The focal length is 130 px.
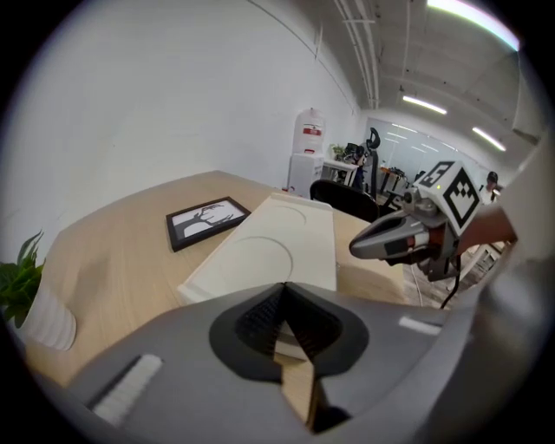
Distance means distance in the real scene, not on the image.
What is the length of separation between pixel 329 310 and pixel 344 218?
0.374 m

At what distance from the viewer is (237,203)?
1.252ft

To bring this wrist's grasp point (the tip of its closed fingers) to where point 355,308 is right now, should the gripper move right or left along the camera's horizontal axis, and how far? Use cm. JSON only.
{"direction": "right", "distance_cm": 3.2}

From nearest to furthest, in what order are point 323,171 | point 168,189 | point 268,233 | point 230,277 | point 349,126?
point 230,277 < point 268,233 < point 168,189 < point 323,171 < point 349,126

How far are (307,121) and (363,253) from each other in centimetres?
141.6

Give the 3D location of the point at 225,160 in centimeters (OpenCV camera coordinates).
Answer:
(-36.4, -39.8, 79.5)

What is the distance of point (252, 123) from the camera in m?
0.828

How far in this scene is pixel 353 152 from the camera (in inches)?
87.79

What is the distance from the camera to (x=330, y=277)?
12.9cm

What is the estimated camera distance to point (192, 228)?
26.4cm

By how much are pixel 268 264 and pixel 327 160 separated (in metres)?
2.247

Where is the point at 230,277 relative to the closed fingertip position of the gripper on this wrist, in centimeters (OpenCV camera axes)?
(-5.5, 0.1, 0.6)

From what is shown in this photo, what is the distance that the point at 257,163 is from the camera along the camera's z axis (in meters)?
1.036

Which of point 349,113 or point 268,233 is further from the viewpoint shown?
point 349,113

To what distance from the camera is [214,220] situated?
29.8 centimetres

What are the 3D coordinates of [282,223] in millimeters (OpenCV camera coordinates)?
(4, 5, 202)

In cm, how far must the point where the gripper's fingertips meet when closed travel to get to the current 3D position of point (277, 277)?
1.8

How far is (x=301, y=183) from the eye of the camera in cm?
141.9

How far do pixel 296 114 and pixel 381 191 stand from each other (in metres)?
3.468

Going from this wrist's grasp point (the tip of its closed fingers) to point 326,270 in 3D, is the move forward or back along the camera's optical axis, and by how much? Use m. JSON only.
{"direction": "forward", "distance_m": 0.027}

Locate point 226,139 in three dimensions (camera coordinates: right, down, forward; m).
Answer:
(-0.341, -0.526, 0.735)

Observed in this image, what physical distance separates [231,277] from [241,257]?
0.028m

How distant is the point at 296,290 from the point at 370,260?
0.785 ft

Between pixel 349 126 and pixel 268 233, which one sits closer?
pixel 268 233

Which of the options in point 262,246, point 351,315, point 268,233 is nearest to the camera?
point 351,315

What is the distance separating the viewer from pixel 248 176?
1012mm
